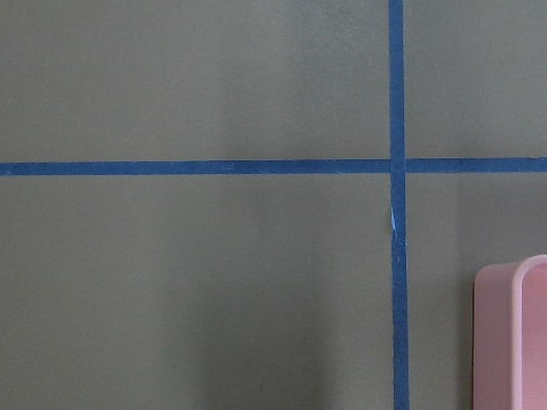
The scene depth at point 489,186 is 0.325 m.
The scene depth at point 519,402 is 0.222 m.
The scene depth at point 275,151 is 0.348 m.
The scene depth at point 457,367 is 0.321 m.
The scene depth at point 143,150 is 0.362 m.
